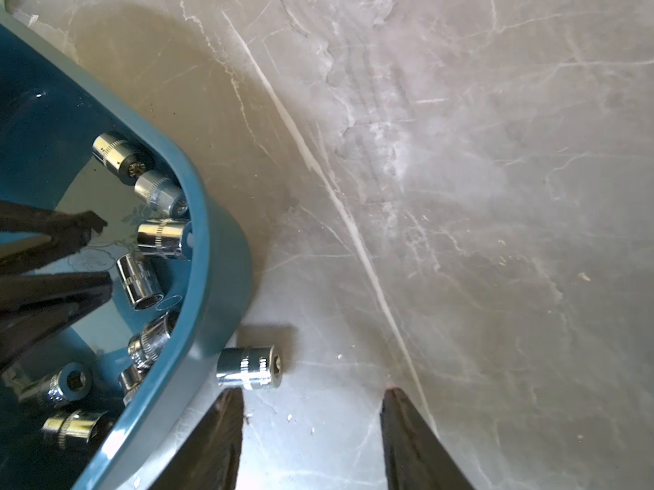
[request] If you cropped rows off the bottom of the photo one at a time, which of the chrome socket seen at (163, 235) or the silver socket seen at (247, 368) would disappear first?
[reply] the silver socket
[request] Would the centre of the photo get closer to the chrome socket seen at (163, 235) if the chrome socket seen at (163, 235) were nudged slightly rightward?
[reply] yes
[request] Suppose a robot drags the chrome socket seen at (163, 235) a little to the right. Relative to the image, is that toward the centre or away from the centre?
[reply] toward the centre
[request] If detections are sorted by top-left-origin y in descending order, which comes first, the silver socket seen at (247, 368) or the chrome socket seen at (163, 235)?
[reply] the silver socket
